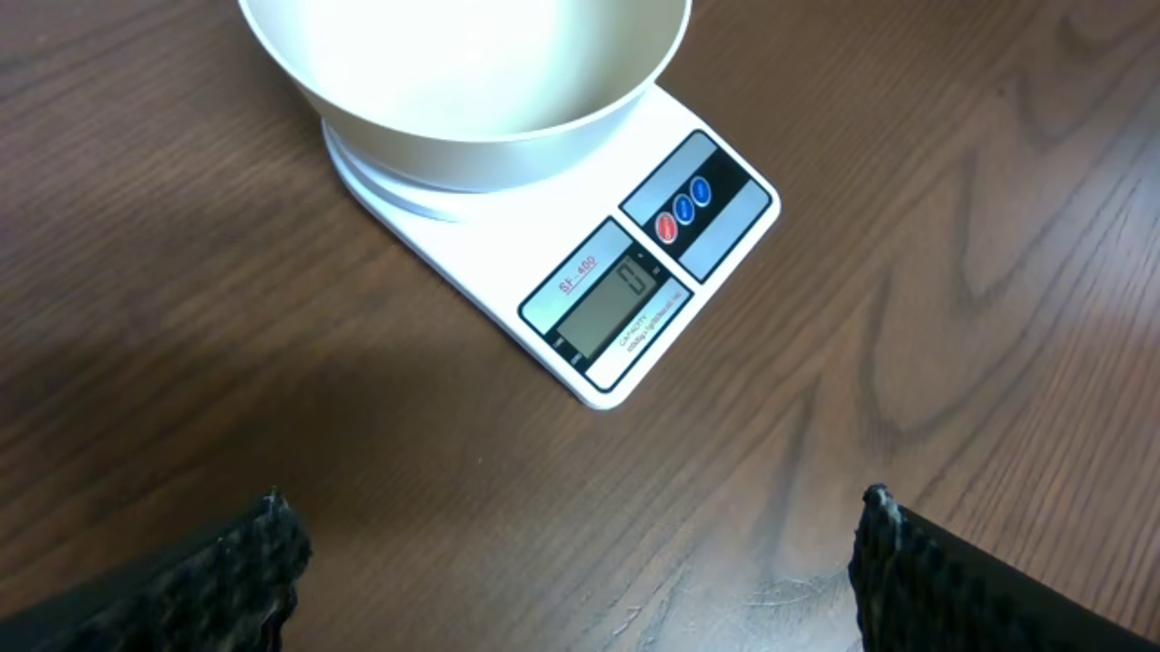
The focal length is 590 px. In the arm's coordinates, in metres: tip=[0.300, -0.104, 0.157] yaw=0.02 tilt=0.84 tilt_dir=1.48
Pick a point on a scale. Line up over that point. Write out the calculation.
Scale: at (589, 254)
Spot straight below the gripper: (536, 547)
Error right in the image ~ 0.020 m
Error up in the image ~ 0.128 m
Image right, in the arm's axes = (cos(yaw), sin(yaw)) = (cos(0.02), sin(0.02)) = (1.000, 0.020)
Image up, in the arm's axes = (-sin(yaw), cos(yaw)) = (-0.020, 1.000)
Move = error right * image right + error up * image up = 0.020 * (1.000, 0.020) + 0.128 * (-0.020, 1.000) = (0.017, 0.128) m
Target = tip + move = (0.300, -0.104) + (0.017, 0.128) = (0.317, 0.024) m
Distance to move = sqrt(0.017**2 + 0.128**2) = 0.129 m
Lined up already (within 0.02 m)? 0.129 >= 0.02, so no
